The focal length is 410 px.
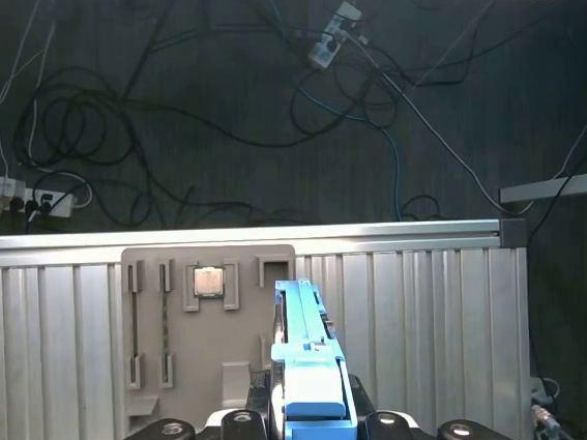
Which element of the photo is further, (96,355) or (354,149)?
(354,149)

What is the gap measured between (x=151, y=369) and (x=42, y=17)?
1299 millimetres

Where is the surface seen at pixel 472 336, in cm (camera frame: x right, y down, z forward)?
(23.5, 15.4, 53.6)

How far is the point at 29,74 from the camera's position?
1.257 metres

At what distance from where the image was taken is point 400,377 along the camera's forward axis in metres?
0.520

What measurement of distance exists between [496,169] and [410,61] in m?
0.478

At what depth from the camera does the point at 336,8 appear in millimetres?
1389

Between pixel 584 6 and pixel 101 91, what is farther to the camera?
pixel 584 6

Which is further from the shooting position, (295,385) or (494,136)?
(494,136)

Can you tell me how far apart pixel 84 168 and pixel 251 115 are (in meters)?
0.551

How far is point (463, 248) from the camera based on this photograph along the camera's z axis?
0.541 meters

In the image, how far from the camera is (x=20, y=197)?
3.917ft

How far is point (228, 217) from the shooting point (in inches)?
51.83

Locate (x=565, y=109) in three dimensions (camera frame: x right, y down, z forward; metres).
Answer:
(0.972, -0.395, 1.492)

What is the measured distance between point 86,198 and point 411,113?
110.0cm

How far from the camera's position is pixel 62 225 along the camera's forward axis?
123.5 centimetres

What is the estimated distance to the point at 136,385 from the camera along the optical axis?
0.451 m
